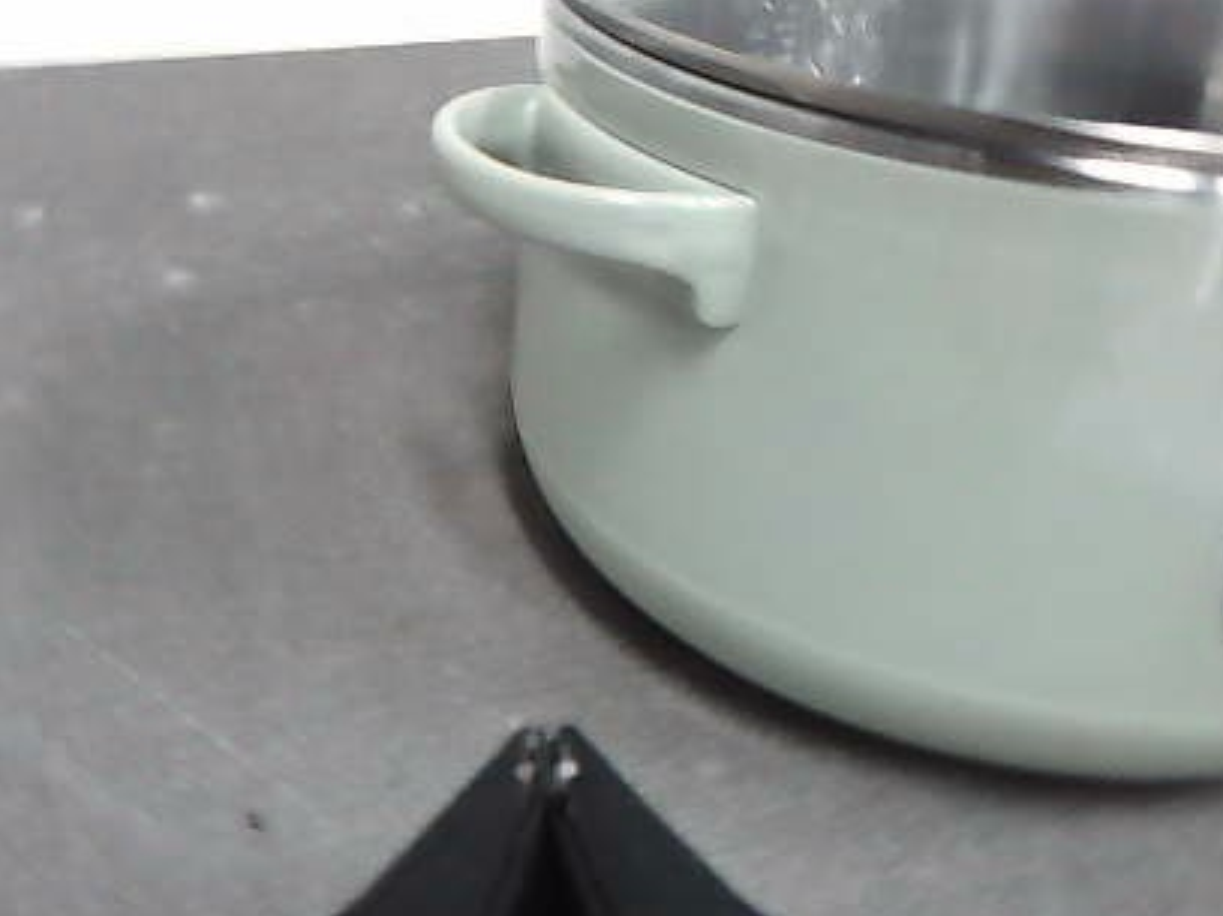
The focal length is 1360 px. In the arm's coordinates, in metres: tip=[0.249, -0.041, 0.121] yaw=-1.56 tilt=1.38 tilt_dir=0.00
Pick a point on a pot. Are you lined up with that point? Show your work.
Pot: at (993, 187)
Where the gripper would land if it went straight down: below the image
Offset right in the image ≈ 0.068 m
Offset up in the image ≈ 0.105 m
Image right, in the arm's axes = (cos(yaw), sin(yaw)) = (cos(-1.56), sin(-1.56)) = (0.011, -1.000)
Image up, in the arm's axes = (-sin(yaw), cos(yaw)) = (1.000, 0.011)
Move = offset right · image right + offset up · image up = 0.068 · (0.011, -1.000) + 0.105 · (1.000, 0.011) = (0.106, -0.067) m
New position = tip + move = (0.249, -0.041) + (0.106, -0.067) = (0.355, -0.108) m
Distance to move = √(0.106² + (-0.067)²) = 0.125 m
Lined up (within 0.02 m)? 0.125 ≥ 0.02, so no
